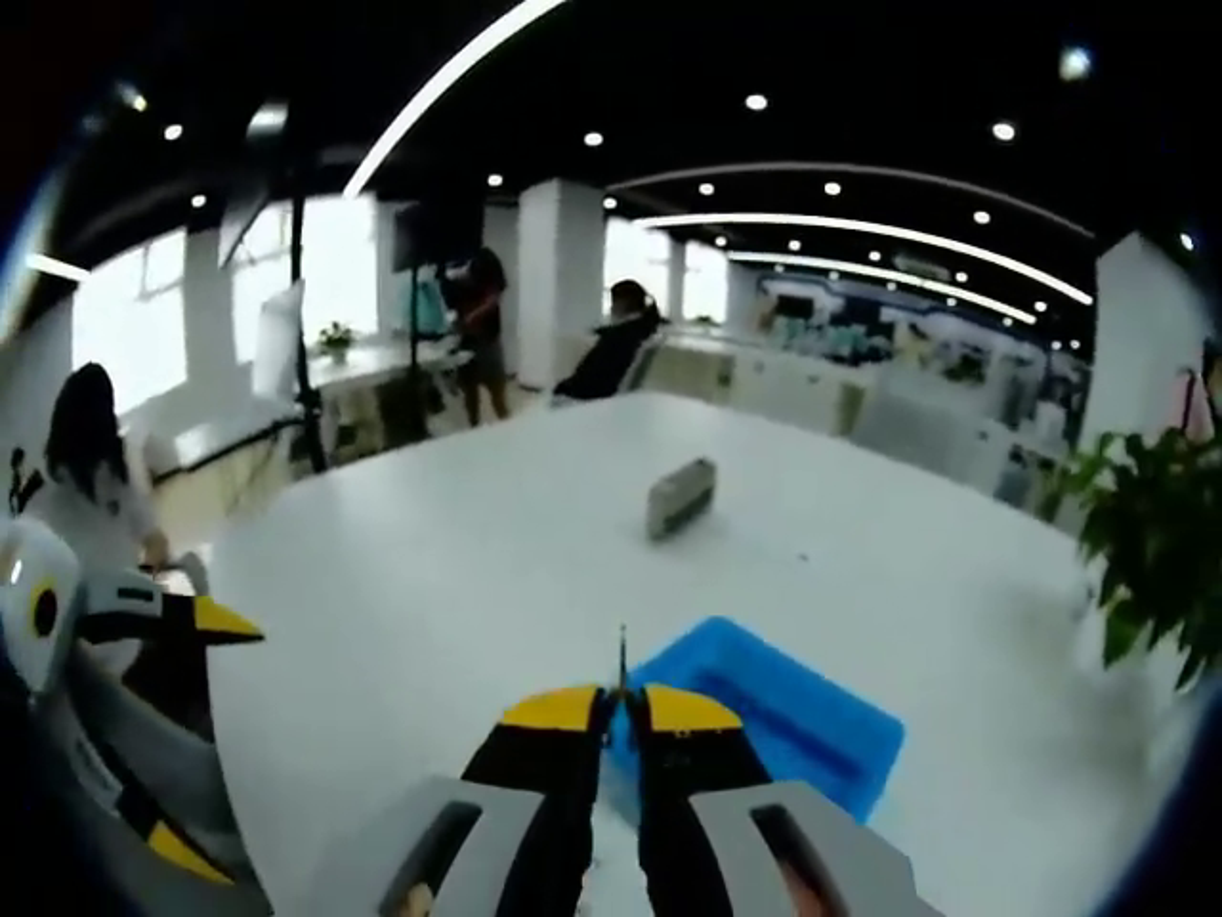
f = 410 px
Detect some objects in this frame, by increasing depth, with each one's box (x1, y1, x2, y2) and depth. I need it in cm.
1. blue plastic tray: [609, 617, 905, 823]; 23.2 cm
2. black tripod stand: [290, 178, 328, 474]; 64.1 cm
3. white office desk: [309, 338, 470, 395]; 204.2 cm
4. small potted plant: [319, 321, 355, 363]; 228.0 cm

